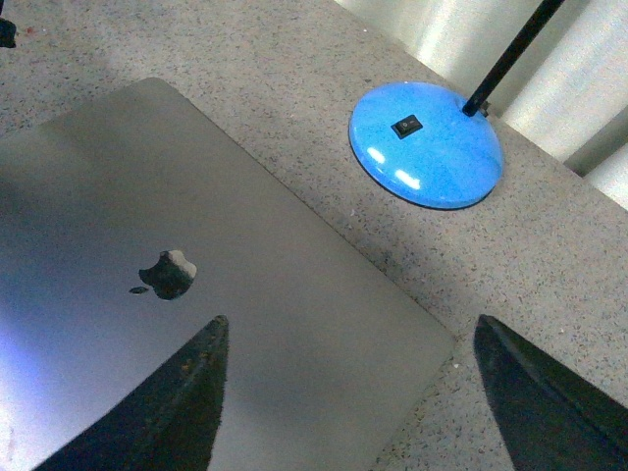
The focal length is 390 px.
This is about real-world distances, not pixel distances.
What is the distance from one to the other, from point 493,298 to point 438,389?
3.27 inches

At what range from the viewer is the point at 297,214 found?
0.27 m

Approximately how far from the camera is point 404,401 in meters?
0.22

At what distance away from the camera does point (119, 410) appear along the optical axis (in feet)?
0.21

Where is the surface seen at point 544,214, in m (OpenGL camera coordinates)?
(0.197, 0.022, -0.334)

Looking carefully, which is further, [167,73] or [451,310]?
[167,73]

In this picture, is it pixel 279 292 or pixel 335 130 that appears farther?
pixel 335 130

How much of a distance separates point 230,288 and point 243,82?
20.2cm

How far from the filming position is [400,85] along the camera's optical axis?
0.36 metres

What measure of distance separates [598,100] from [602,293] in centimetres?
16.2

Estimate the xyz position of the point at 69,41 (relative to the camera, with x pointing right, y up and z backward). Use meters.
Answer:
(-0.210, 0.170, -0.331)

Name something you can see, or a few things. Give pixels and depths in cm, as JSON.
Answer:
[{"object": "lid", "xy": [148, 274], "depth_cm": 23.1}]

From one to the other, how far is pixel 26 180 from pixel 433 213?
11.28 inches

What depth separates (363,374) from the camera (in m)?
0.23

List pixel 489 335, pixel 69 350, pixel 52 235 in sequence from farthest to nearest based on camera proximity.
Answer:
pixel 52 235, pixel 69 350, pixel 489 335

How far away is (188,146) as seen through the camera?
287 mm

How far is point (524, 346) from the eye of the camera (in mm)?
84

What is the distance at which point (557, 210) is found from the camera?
13.35 inches
